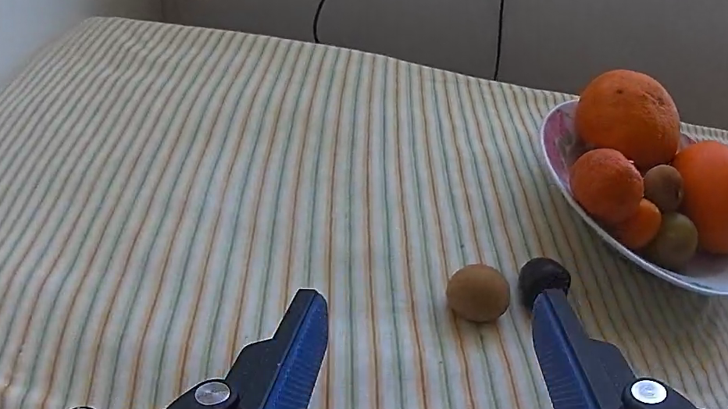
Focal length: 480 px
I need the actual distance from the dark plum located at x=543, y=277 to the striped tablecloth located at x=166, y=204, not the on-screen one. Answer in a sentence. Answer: A straight line from the dark plum to the striped tablecloth would be 18.1 cm long.
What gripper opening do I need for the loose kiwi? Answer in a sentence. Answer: To fit around the loose kiwi, the fingers should spread 2.8 cm.
